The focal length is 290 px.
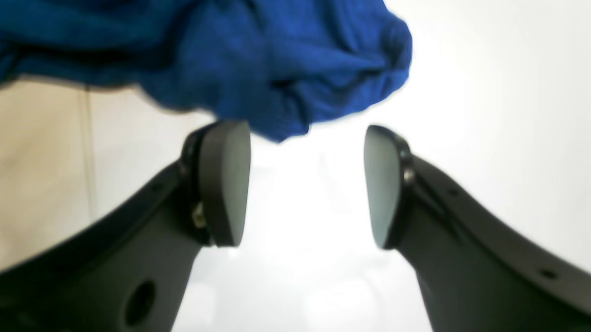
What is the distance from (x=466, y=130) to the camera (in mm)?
219

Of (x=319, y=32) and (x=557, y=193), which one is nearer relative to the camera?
(x=319, y=32)

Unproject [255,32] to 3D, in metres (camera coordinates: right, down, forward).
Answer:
(-0.024, -0.080, 0.174)

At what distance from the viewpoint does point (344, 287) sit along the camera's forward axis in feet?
0.72

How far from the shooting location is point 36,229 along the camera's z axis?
175 millimetres

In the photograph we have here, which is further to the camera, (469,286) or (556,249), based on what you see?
(556,249)

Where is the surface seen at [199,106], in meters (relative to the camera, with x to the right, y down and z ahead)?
(-0.059, -0.037, 0.179)

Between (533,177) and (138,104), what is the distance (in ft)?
1.01

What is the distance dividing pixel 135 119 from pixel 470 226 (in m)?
0.18

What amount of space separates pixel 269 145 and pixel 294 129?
20 mm

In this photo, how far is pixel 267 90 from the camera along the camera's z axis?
0.599 feet

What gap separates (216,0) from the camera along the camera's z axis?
170 millimetres

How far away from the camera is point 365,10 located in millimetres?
188

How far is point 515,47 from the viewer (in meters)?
0.22

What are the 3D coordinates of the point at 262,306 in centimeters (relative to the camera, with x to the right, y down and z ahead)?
(-2.4, 10.3, 21.0)

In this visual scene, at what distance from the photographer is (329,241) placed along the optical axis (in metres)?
0.21

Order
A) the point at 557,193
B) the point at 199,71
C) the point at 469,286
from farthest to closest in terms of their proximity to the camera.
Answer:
1. the point at 557,193
2. the point at 199,71
3. the point at 469,286

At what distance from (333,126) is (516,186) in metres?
0.17

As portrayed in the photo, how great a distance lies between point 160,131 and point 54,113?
5.7 centimetres

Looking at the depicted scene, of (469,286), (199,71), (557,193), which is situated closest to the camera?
(469,286)

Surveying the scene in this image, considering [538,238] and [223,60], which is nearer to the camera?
[223,60]

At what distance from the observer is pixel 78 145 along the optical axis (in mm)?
172

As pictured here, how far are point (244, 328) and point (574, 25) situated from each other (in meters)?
0.35
